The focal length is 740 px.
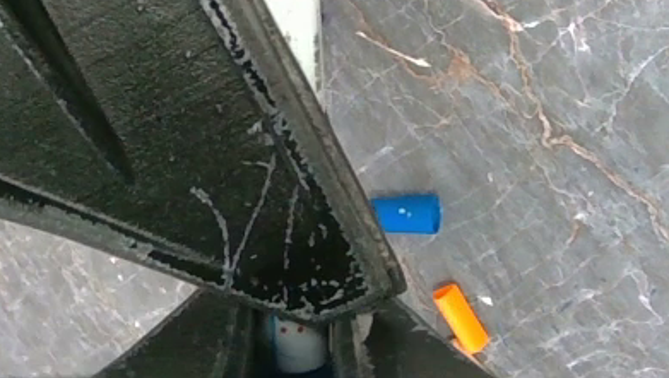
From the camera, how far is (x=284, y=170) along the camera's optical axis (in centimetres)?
9.3

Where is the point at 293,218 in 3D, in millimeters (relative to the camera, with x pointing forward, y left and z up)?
(95, 5, -4)

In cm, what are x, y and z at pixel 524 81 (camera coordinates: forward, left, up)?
(29.4, -7.5, 4.3)

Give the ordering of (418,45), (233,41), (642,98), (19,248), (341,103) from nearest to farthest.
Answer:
(233,41), (642,98), (418,45), (341,103), (19,248)

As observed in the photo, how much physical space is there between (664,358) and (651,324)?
0.054ft

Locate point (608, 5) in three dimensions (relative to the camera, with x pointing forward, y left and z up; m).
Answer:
(0.272, -0.101, 0.068)

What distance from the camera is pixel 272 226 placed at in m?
0.096

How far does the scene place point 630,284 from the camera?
30.9 centimetres

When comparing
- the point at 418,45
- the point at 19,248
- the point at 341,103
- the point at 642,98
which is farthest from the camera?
the point at 19,248

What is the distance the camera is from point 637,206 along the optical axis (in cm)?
29.6

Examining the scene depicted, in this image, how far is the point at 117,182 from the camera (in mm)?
92

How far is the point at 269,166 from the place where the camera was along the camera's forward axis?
0.304 ft

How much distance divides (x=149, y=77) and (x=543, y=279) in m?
0.265

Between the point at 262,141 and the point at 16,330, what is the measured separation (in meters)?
0.436

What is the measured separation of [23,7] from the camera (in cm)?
8.2

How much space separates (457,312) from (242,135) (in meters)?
0.262

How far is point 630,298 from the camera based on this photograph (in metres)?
0.311

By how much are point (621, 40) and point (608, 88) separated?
19 millimetres

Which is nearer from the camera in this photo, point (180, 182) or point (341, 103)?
point (180, 182)

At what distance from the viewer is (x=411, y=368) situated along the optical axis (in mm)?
80

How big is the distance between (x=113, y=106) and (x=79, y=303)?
378 millimetres

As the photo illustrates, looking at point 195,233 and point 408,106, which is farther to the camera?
point 408,106
